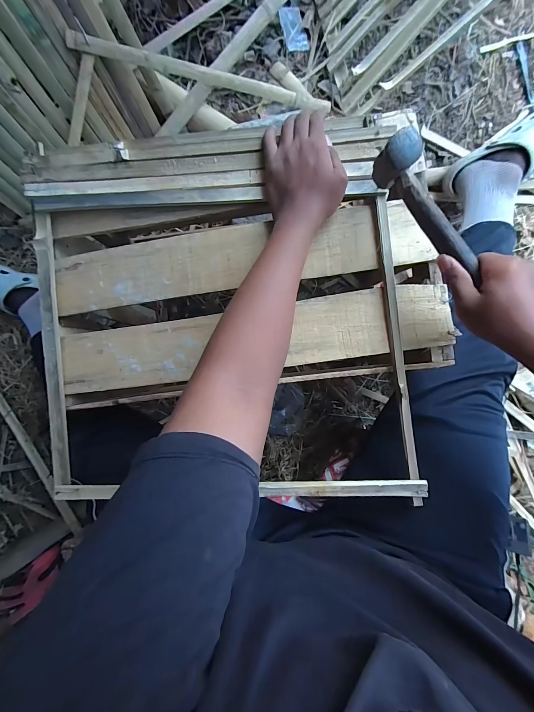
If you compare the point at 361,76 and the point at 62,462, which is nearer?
the point at 62,462

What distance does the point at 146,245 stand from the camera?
453mm

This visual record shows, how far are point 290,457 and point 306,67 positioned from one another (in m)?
0.962

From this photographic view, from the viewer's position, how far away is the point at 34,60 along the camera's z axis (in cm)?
55.9

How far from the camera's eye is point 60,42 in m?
0.549

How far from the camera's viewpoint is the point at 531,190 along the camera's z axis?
0.714 metres

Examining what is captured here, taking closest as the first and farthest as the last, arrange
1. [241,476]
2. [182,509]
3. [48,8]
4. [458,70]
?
[182,509], [241,476], [48,8], [458,70]

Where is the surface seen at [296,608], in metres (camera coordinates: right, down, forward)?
(0.024, 0.207, 0.245)

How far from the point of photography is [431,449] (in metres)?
0.453

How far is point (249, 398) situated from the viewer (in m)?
0.273

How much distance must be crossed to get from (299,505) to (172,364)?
12.96 inches

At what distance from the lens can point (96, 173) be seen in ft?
1.411

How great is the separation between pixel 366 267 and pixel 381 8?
620mm

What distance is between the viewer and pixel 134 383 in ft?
1.464

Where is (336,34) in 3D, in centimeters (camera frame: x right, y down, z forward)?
(16.0, -74.4, 68.9)

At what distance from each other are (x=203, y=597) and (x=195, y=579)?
11 mm

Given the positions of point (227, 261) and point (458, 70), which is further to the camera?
point (458, 70)

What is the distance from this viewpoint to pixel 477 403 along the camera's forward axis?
46.3cm

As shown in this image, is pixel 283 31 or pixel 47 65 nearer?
pixel 47 65

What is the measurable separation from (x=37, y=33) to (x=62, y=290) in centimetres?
49.7

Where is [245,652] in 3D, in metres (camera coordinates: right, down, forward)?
(-0.014, 0.190, 0.191)

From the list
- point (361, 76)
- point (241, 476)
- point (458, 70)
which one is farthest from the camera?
point (458, 70)

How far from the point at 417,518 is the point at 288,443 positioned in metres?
0.333
